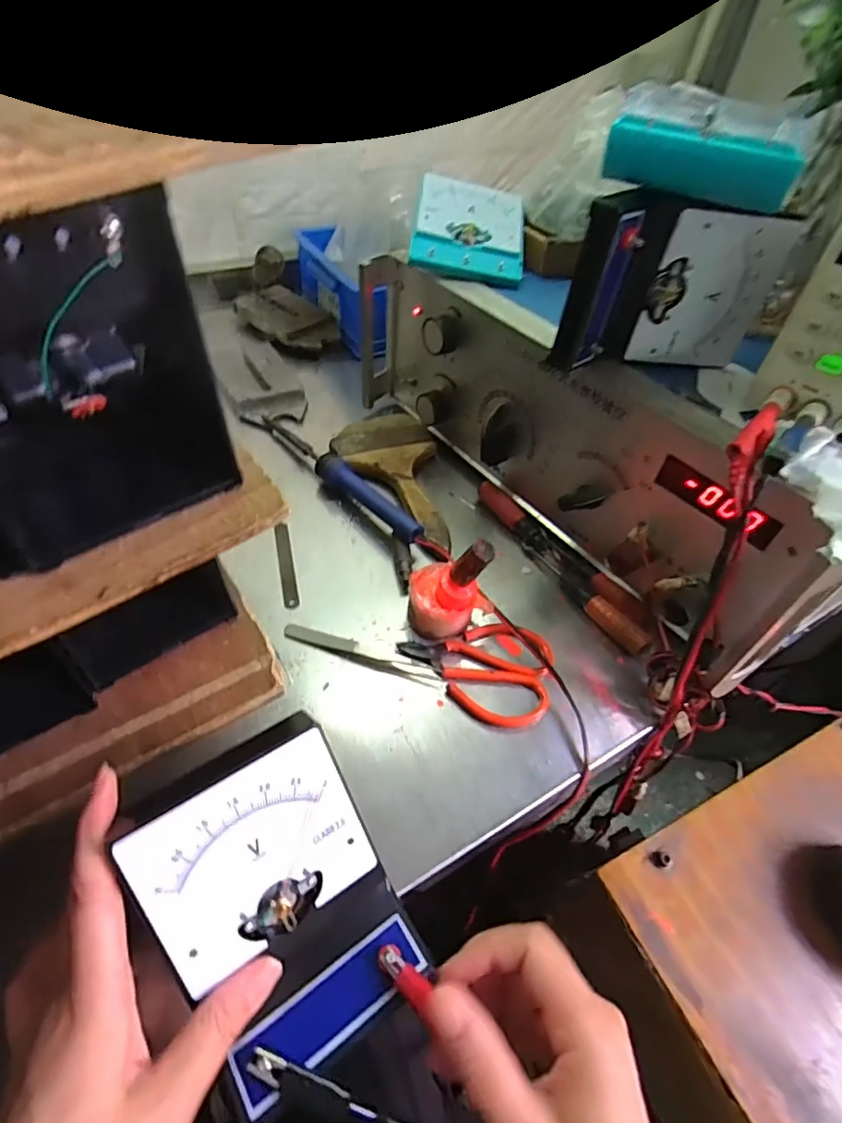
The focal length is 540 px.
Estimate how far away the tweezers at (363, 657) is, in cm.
38.3
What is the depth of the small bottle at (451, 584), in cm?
37.6
